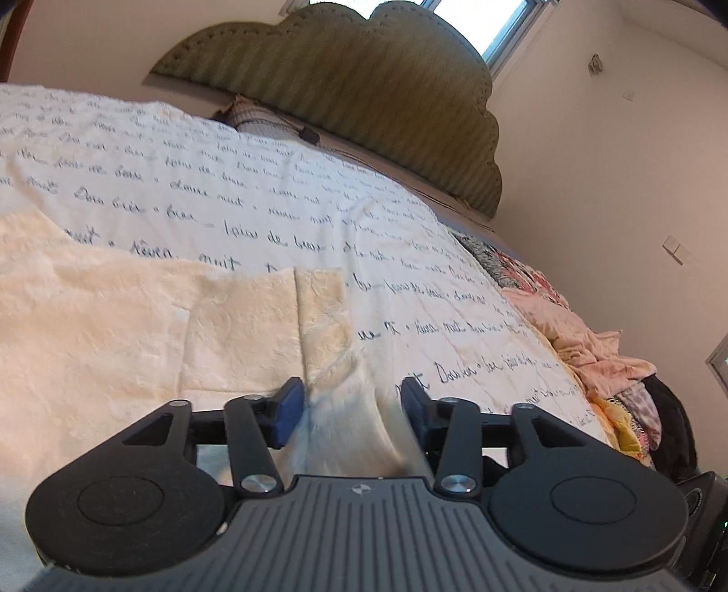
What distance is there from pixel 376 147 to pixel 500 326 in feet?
4.340

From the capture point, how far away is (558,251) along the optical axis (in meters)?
1.825

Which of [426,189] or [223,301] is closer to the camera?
[223,301]

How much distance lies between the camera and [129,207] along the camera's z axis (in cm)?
25.3

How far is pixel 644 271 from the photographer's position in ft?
4.511

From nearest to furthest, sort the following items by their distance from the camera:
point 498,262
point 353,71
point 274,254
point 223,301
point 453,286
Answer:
point 223,301 < point 274,254 < point 453,286 < point 498,262 < point 353,71

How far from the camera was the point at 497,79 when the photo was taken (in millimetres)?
1485

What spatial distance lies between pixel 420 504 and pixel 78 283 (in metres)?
0.222

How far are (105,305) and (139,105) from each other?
20.61 inches

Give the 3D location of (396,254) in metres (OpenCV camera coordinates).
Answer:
(0.057, -0.077, 0.504)

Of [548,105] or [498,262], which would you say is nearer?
[498,262]

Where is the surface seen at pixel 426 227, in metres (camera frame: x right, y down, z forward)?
(0.150, -0.177, 0.735)

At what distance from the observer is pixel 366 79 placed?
1277 mm

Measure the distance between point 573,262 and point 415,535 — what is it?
7.023ft

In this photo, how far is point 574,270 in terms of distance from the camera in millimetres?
1730

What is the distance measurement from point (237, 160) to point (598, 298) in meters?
1.928

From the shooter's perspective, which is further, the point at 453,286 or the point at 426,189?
the point at 426,189

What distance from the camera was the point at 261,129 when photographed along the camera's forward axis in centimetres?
91.7

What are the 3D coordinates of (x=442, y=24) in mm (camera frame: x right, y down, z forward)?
(397, -1336, 1162)

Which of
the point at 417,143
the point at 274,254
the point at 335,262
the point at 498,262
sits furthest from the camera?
the point at 417,143

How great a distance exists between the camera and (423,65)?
1.301m

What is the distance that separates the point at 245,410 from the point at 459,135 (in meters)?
1.938

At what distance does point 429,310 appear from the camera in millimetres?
414
